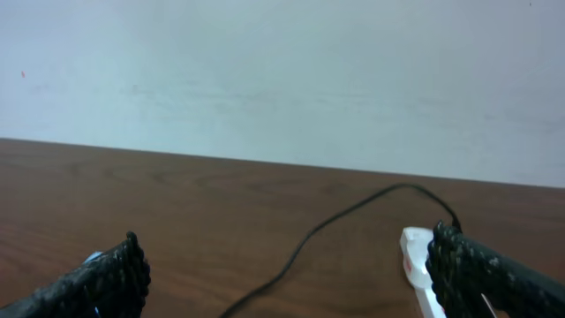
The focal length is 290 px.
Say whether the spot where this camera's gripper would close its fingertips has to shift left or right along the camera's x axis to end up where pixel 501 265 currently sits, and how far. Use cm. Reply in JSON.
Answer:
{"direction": "right", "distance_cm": 5.1}

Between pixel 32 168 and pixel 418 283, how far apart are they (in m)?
0.75

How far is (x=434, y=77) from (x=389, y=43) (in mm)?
101

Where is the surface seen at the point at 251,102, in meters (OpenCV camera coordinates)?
(-0.058, -0.112, 0.579)

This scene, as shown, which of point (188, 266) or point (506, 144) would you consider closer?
point (188, 266)

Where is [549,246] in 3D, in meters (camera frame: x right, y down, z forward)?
(0.378, 0.124, 0.398)

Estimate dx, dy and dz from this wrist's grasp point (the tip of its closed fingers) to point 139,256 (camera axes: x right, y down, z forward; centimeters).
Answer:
(-4.6, -0.2, -0.1)

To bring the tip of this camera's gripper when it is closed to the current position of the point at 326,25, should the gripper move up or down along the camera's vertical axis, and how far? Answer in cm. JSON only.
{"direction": "up", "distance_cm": 26.5}

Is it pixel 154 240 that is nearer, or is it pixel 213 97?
pixel 154 240

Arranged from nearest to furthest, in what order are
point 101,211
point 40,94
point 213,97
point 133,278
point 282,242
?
point 133,278, point 282,242, point 101,211, point 213,97, point 40,94

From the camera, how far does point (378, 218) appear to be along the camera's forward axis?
0.46 metres

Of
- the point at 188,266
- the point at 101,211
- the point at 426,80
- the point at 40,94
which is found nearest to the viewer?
the point at 188,266

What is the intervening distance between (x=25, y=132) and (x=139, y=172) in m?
0.38

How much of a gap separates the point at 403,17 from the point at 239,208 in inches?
16.45

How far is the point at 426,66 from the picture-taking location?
1.630 feet

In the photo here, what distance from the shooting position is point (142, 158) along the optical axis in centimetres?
65.4

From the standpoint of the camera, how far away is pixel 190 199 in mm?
505

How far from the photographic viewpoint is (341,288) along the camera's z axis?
0.34 metres

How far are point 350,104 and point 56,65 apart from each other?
63.3cm

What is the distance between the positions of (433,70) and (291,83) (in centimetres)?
25.1

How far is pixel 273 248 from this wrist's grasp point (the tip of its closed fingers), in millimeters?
315

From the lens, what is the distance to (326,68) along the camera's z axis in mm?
527

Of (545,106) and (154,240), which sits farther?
(545,106)

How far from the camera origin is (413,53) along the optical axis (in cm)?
49.1

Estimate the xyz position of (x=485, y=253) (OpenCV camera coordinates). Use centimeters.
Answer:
(5.1, 2.4, 7.1)

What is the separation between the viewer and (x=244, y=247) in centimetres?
39.8

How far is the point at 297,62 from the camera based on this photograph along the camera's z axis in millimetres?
531
